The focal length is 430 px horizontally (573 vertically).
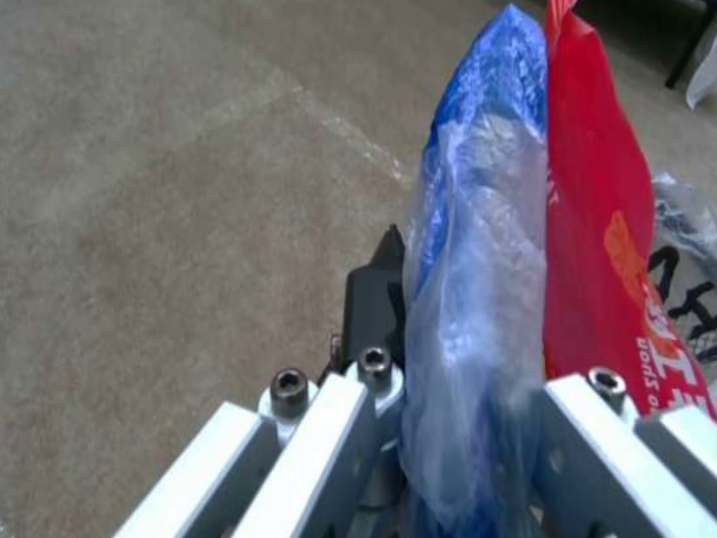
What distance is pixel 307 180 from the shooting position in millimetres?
649

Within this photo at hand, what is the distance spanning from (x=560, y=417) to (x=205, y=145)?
2.133ft

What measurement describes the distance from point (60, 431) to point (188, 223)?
0.230 meters

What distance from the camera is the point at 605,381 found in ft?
0.287

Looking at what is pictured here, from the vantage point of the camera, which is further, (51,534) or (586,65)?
(51,534)

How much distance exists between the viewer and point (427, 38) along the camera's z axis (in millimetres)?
1051

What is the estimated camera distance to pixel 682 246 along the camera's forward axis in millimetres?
174

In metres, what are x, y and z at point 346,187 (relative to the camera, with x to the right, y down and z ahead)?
(-0.017, -0.095, 0.660)

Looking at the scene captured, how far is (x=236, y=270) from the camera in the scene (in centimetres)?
52.8

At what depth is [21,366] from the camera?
41.4cm

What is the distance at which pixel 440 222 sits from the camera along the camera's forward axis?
0.100 m

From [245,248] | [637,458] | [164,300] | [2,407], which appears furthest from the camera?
[245,248]

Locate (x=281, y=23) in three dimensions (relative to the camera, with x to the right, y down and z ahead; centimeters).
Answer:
(-16.7, -40.5, 93.2)

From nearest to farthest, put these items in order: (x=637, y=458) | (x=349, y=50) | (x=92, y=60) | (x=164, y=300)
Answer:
1. (x=637, y=458)
2. (x=164, y=300)
3. (x=92, y=60)
4. (x=349, y=50)

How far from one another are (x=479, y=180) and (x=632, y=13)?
75.69 inches

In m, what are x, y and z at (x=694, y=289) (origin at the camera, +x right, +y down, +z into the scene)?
(0.146, 0.007, 0.177)

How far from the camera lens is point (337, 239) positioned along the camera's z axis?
0.592 metres

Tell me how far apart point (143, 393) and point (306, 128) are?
1.392 feet

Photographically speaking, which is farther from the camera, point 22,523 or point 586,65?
point 22,523

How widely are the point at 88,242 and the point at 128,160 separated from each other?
12.4 cm

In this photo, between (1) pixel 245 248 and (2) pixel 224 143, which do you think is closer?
(1) pixel 245 248

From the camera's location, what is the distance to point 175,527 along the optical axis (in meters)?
0.065

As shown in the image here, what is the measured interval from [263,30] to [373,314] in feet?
2.951
